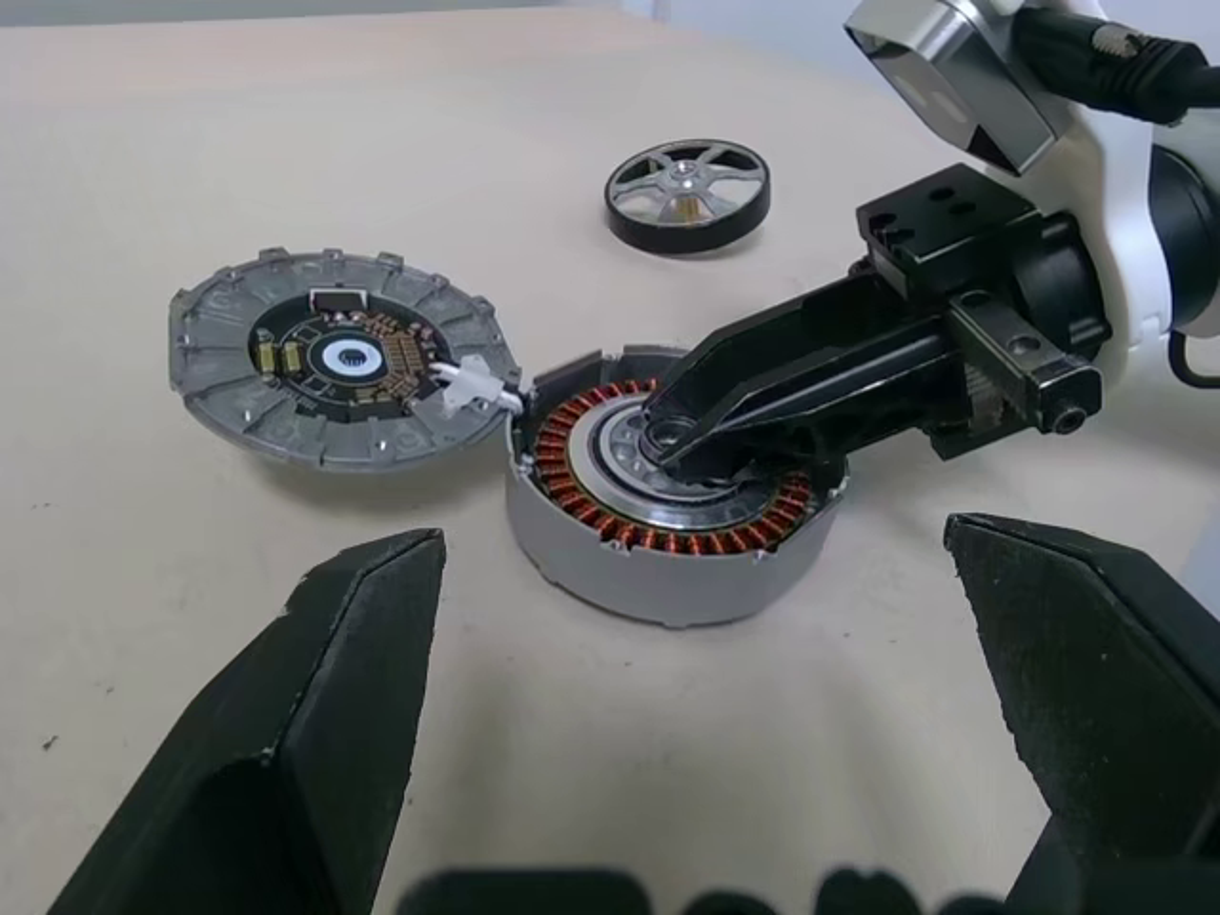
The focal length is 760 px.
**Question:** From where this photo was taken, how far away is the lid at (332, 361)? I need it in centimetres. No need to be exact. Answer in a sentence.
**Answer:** That's 18 cm.

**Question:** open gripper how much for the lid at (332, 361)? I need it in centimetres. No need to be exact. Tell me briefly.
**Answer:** Maybe 8 cm.

